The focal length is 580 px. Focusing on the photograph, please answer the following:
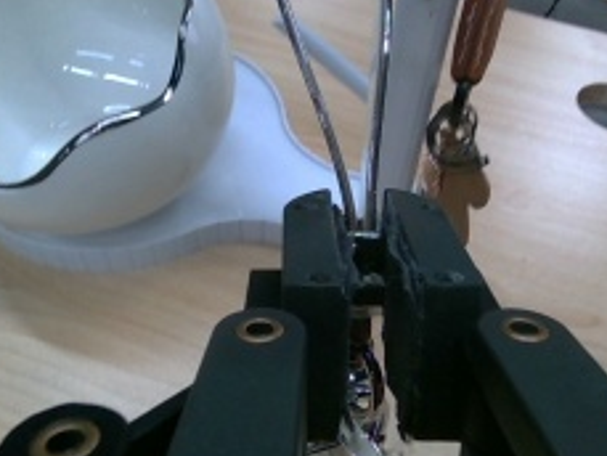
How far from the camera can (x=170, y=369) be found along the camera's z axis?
233 mm

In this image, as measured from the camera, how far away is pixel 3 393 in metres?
0.224

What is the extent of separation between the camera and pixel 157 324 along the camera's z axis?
0.245 m

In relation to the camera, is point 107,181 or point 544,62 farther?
point 544,62

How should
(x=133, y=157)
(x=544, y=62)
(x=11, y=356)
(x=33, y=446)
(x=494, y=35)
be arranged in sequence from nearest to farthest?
(x=33, y=446) < (x=494, y=35) < (x=133, y=157) < (x=11, y=356) < (x=544, y=62)

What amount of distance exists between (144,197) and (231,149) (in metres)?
0.083

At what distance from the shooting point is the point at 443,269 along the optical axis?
0.269 feet

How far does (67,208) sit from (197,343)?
0.076 metres

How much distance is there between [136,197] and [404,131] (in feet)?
0.337

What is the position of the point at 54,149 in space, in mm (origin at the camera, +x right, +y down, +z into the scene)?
(-121, -38, 281)

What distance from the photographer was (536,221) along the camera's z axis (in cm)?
28.7

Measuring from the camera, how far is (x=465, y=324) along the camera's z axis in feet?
0.258

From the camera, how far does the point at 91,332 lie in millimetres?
242

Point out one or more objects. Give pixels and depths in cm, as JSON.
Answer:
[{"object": "white post", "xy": [433, 38], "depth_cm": 18.2}]

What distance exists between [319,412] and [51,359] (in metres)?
0.185

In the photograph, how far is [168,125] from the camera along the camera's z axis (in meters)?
0.205

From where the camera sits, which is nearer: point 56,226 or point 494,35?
point 494,35

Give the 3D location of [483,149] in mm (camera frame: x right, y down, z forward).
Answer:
(101, -44, 320)
